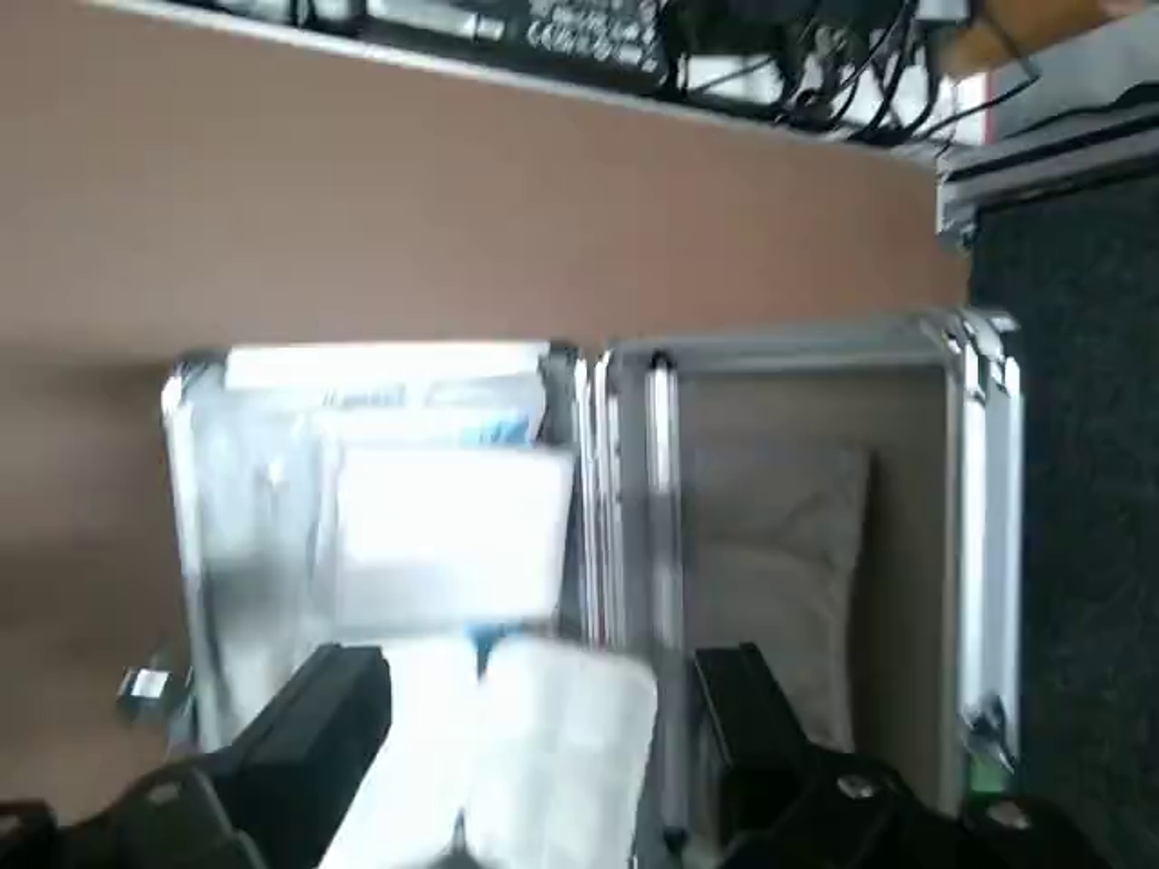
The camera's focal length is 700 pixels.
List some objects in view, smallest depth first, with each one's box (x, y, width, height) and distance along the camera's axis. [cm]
- open silver case: [163, 310, 860, 555], 20.8 cm
- gray cloth: [685, 436, 184, 314], 26.7 cm
- white plastic packet: [330, 447, 244, 190], 29.5 cm

